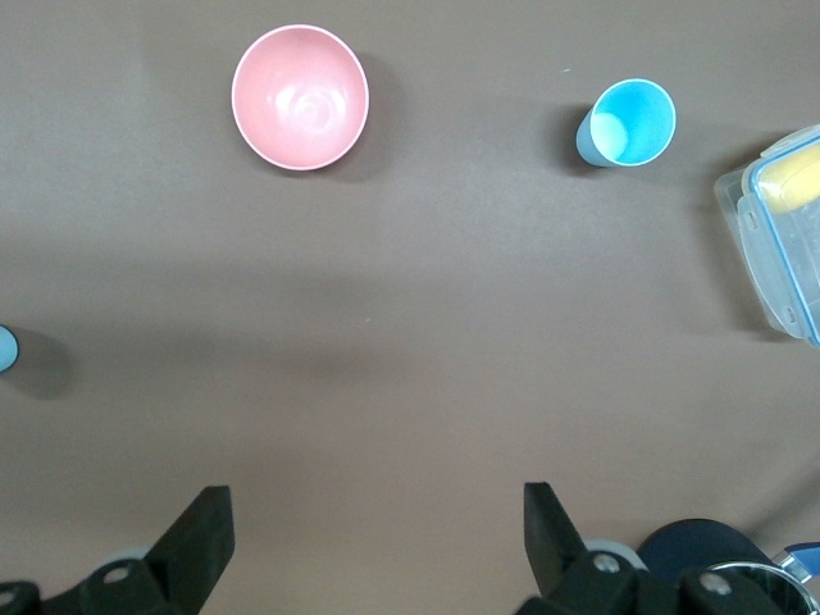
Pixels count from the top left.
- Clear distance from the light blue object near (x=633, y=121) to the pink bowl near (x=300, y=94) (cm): 20.9 cm
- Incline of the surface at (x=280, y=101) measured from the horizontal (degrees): 24°
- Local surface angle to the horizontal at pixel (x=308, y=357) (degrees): 0°
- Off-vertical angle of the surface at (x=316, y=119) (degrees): 89°
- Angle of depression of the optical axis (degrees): 81°
